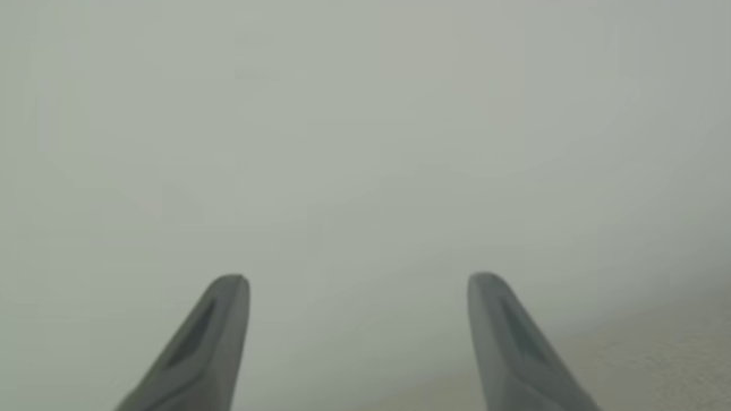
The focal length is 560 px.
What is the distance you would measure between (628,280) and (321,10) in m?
0.469

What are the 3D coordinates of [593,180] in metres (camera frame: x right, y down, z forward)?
(0.250, -0.028, 0.615)

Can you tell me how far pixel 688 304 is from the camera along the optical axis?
18.17 inches

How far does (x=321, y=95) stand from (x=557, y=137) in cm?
25.2

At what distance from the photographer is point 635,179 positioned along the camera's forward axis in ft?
2.052

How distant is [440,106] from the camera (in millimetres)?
560

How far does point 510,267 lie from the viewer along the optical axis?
2.049 feet

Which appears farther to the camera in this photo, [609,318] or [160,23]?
[609,318]

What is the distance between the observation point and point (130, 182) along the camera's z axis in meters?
0.526

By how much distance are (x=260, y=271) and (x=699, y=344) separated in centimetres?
39.8

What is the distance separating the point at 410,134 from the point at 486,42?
0.114 m

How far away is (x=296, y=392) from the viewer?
619mm

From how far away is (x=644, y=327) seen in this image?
44.6cm

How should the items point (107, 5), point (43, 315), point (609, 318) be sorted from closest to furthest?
point (107, 5), point (43, 315), point (609, 318)

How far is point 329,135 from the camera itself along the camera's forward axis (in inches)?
21.54

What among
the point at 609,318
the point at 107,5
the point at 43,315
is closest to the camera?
the point at 107,5

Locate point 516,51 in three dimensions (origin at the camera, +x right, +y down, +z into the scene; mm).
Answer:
(147, -152, 559)

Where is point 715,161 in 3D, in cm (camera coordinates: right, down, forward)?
(40.5, -5.2, 63.9)

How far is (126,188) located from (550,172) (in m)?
0.429

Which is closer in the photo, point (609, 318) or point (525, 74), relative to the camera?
point (525, 74)

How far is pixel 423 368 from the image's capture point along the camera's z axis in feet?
2.094

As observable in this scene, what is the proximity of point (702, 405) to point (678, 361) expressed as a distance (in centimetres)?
5.1
